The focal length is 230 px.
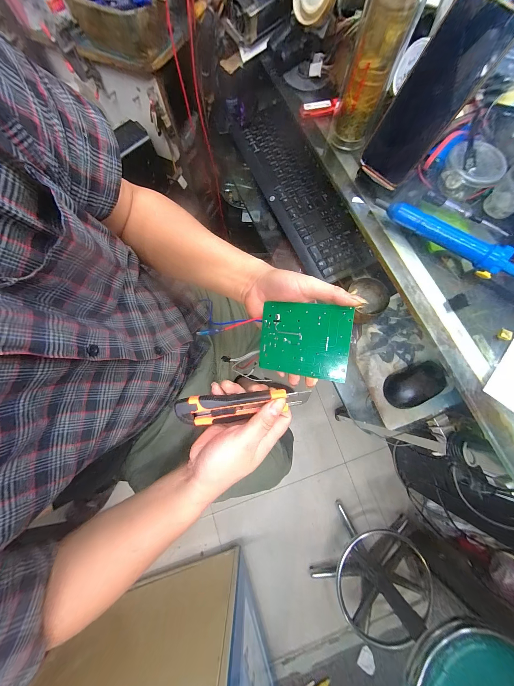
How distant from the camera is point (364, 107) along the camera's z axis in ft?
1.131

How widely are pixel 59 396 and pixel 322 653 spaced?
162.4 centimetres

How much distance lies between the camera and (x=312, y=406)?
1.104 metres

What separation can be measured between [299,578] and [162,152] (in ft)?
5.687

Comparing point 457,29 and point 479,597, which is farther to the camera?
point 479,597

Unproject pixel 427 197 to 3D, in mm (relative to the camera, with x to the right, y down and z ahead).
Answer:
(270, -229, 361)

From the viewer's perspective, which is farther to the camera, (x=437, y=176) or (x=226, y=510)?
(x=226, y=510)

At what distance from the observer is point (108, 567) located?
249mm

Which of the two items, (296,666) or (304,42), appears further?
(296,666)

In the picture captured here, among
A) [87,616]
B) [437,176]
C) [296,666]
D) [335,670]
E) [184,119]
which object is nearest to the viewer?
[87,616]

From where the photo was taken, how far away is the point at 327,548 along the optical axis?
1.027m

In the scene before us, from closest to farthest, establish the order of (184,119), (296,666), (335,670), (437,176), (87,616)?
(87,616)
(437,176)
(184,119)
(296,666)
(335,670)

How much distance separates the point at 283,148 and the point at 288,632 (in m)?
1.819

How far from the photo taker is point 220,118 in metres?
0.546

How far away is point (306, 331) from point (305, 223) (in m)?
0.311

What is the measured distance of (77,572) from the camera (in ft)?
0.807

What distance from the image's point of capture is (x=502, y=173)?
34.0 cm

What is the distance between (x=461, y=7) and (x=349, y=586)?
5.105 ft

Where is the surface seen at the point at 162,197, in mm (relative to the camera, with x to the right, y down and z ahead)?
(-140, -215, 337)

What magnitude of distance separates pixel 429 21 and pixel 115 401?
71.9 cm

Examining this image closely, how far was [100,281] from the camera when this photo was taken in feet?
0.810

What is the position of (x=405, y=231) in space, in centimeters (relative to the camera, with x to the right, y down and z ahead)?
(23.3, -17.5, 35.8)

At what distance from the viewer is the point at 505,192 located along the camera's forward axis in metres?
0.351
